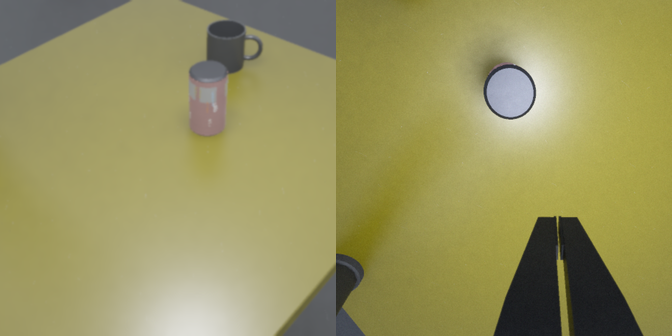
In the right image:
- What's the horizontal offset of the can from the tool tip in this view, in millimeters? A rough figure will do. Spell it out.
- left: forty-seven millimetres
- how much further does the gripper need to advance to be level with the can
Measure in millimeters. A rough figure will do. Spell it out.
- two hundred forty-two millimetres
